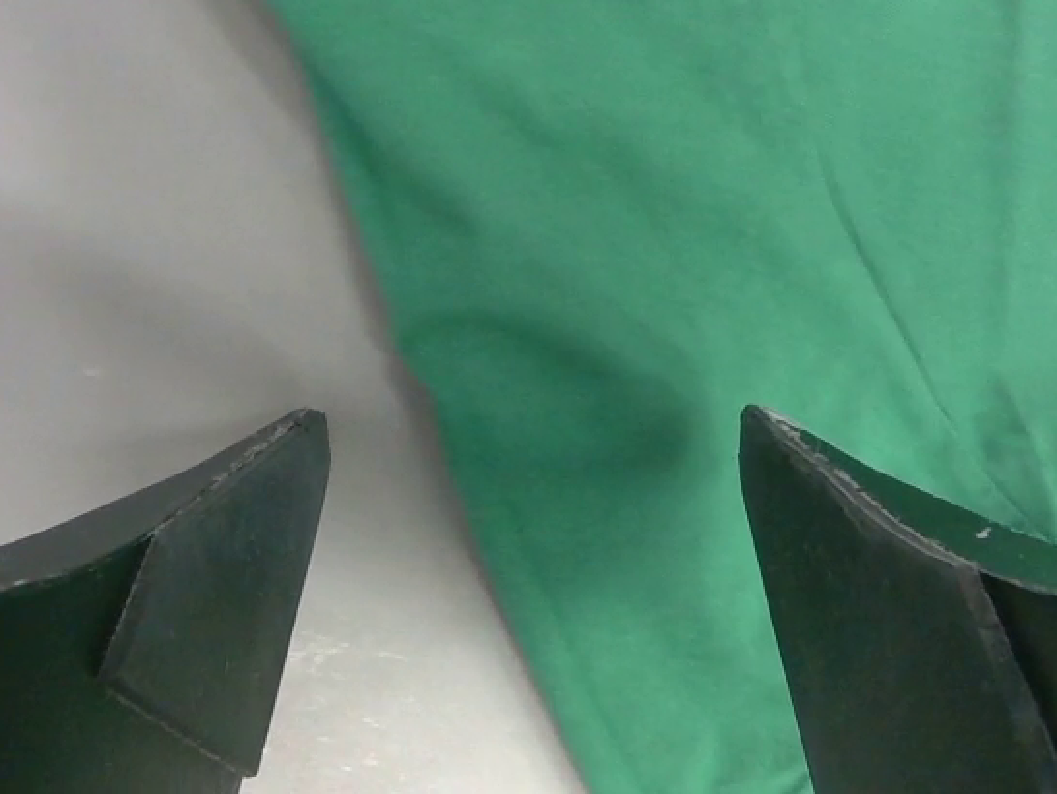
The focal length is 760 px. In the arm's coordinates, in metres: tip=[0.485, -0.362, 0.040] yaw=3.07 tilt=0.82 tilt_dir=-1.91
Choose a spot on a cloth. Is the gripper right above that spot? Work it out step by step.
Cloth: at (701, 140)
Going straight down, the gripper lands at: (518, 418)
Gap right in the picture ≈ 0.040 m
Gap up in the picture ≈ 0.058 m
Picture right, in the arm's axes = (cos(yaw), sin(yaw)) = (cos(3.07), sin(3.07)) = (-0.997, 0.072)
Picture up, in the arm's axes = (-sin(yaw), cos(yaw)) = (-0.072, -0.997)
Move = gap right × picture right + gap up × picture up = 0.040 × (-0.997, 0.072) + 0.058 × (-0.072, -0.997) = (-0.044, -0.055) m
New position = tip + move = (0.485, -0.362) + (-0.044, -0.055) = (0.441, -0.417) m
Length of the move = √((-0.044)² + (-0.055)²) = 0.070 m
Lined up (within 0.02 m)? 0.070 ≥ 0.02, so no
